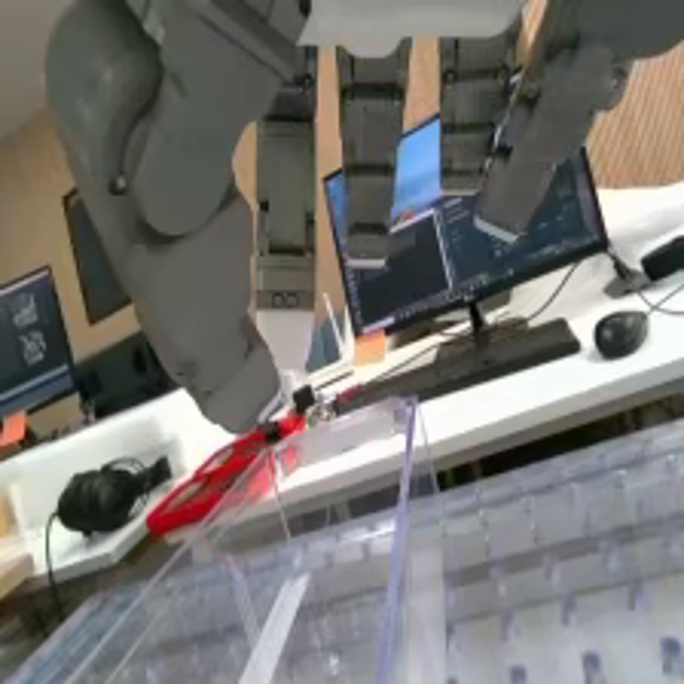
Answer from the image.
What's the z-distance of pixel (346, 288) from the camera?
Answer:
~39.5 inches.
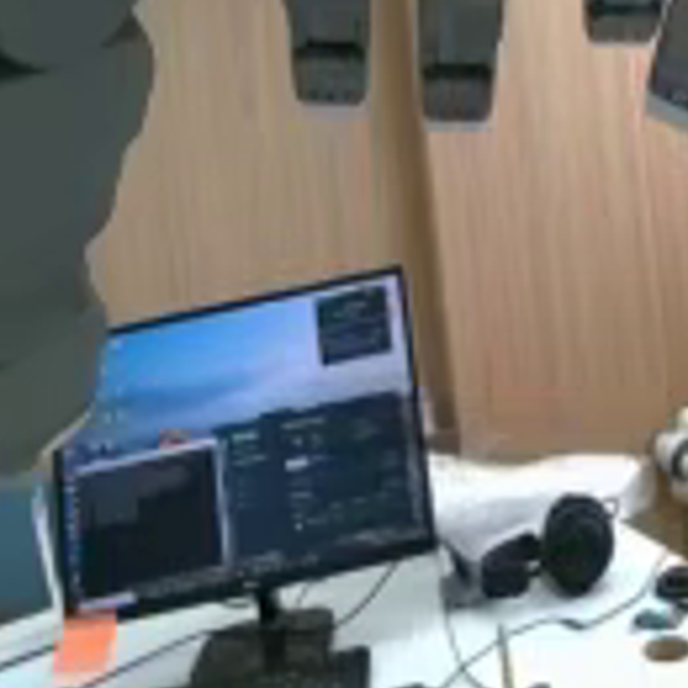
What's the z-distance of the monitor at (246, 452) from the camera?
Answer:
~43.4 inches.
